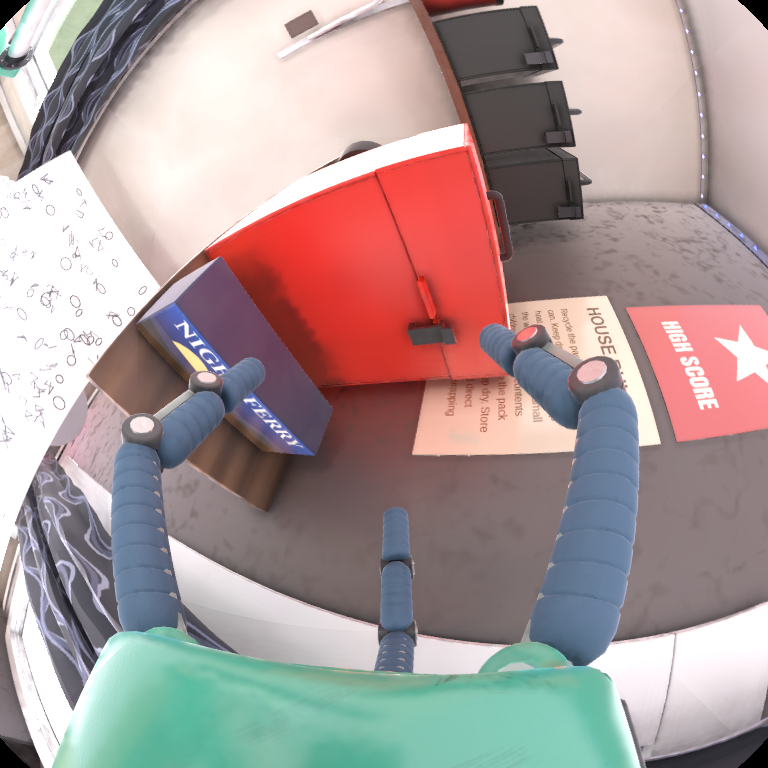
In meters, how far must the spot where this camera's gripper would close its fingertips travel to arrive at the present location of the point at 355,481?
0.19

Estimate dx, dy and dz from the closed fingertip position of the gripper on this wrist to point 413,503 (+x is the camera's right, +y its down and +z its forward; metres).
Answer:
(0.031, 0.097, 0.122)

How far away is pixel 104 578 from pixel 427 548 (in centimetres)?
39.2

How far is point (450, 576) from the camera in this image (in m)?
0.23

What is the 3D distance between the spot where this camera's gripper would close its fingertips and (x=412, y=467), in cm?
16.7

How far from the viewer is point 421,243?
22.8 centimetres

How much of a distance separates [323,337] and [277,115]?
0.69 metres

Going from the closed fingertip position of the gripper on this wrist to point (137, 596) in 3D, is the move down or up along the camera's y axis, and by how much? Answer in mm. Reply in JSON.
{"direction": "down", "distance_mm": 24}

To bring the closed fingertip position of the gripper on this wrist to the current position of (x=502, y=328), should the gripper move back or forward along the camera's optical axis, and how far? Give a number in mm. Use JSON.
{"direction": "back", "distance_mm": 34}

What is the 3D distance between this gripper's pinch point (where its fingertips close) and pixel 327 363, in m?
0.22

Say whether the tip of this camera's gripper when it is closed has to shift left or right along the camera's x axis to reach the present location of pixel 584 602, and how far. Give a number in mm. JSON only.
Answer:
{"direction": "right", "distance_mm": 32}

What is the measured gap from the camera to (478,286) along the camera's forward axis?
246 mm

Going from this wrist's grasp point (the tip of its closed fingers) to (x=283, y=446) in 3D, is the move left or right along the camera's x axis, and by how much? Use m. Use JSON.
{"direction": "left", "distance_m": 0.102}

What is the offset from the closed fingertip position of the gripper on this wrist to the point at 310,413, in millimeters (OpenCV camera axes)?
(-70, 11, 140)

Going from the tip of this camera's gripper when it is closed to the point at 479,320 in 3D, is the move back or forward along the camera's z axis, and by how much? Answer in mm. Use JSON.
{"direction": "forward", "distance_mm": 107}

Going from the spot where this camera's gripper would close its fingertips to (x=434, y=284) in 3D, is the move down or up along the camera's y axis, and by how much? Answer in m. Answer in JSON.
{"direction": "up", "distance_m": 0.102}

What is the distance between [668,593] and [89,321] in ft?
4.32

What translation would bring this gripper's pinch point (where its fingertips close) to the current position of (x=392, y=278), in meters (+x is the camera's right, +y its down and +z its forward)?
(0.010, -0.109, 0.095)

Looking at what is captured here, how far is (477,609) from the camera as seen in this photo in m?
0.20

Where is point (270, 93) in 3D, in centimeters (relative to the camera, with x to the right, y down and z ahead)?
(-28.1, -72.0, 50.7)
